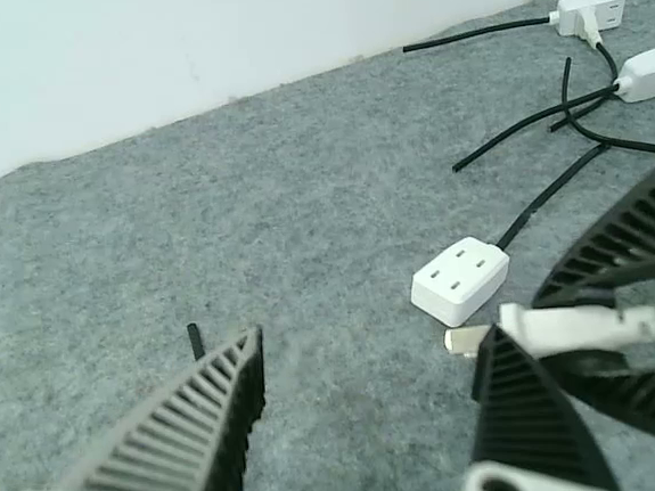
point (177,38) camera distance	42cm.
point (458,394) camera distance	24cm.
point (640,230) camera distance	12cm.
